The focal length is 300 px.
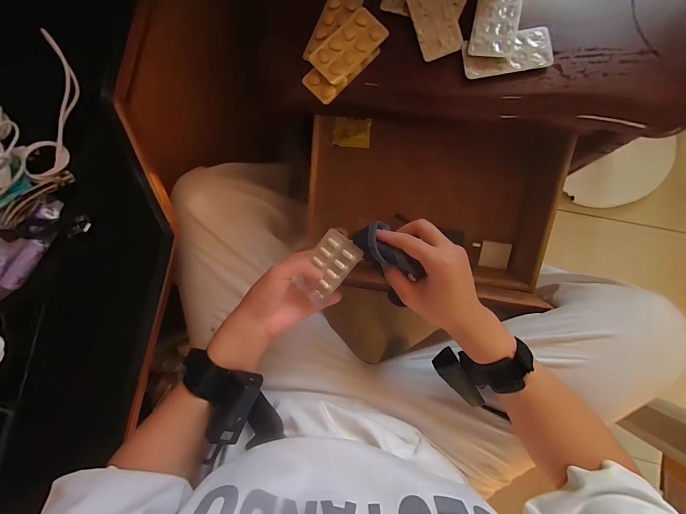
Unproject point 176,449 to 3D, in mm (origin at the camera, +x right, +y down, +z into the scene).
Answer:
(-165, 191, 294)

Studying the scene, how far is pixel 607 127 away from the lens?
38.1 cm

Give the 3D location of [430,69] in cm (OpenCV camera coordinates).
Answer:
(10.2, -21.8, 34.5)

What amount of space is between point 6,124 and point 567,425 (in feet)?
2.382

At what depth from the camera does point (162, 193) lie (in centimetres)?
37.2

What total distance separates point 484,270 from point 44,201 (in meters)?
0.654

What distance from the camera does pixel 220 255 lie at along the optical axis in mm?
406

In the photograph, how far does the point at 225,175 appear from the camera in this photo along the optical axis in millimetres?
435

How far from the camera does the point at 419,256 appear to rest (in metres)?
0.306

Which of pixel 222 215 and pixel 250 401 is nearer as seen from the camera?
pixel 250 401

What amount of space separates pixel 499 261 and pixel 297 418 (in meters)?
0.435

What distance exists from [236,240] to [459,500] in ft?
1.209

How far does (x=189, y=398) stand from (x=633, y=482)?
0.426 meters

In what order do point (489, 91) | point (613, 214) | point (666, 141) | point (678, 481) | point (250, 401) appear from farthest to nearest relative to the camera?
point (613, 214) > point (666, 141) > point (678, 481) > point (489, 91) > point (250, 401)

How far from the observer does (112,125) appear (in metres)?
0.373

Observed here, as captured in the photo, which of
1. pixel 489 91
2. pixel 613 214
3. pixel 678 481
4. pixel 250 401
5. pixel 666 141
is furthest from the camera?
pixel 613 214

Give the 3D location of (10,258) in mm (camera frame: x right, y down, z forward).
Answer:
(-383, 2, 342)

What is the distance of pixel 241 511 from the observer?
0.218m

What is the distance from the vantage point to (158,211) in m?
0.352

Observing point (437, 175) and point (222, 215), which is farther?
point (437, 175)

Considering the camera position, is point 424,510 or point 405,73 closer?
point 424,510

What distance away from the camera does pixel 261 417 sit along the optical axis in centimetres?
35.6

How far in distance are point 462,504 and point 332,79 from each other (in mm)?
427
